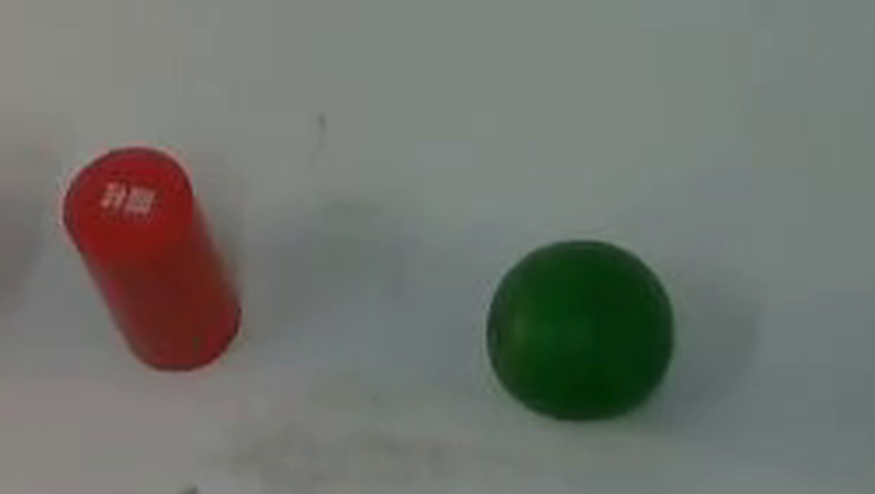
grip width for the green ball seen at (582, 317): 4.4 cm
width (the red cylinder seen at (131, 215)): 2.8 cm
